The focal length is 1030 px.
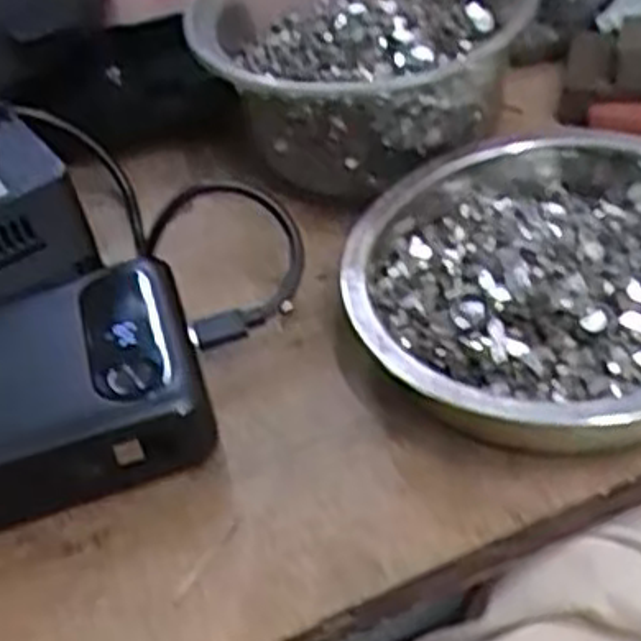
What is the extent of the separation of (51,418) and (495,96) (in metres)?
0.179

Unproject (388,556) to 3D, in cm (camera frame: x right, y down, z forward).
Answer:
(1.7, 6.0, 26.0)

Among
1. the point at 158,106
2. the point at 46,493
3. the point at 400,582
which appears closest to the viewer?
the point at 400,582

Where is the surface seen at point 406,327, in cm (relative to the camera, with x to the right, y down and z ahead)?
(2.4, 0.2, 28.7)

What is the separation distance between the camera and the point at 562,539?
27.3 centimetres

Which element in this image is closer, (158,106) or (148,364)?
(148,364)

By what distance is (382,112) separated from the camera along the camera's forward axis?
32.0 cm

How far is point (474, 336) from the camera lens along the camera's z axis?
0.274 m

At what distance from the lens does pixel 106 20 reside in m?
0.428

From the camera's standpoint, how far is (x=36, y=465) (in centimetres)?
27.4

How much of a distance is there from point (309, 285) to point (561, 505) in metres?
0.118

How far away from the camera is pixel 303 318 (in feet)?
1.085

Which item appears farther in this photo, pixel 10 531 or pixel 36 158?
pixel 36 158

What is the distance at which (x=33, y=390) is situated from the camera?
0.943 ft

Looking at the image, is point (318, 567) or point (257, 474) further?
point (257, 474)

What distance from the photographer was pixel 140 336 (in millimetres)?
298

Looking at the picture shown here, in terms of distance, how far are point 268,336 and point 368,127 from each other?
0.072 meters

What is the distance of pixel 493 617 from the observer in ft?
0.922

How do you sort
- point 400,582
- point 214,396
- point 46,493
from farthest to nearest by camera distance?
point 214,396, point 46,493, point 400,582

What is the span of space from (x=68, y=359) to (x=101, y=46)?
0.173m

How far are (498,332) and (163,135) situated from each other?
0.186 m

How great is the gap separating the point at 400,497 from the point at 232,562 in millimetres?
47

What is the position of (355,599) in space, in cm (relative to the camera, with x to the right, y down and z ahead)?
(0.9, 6.9, 25.1)
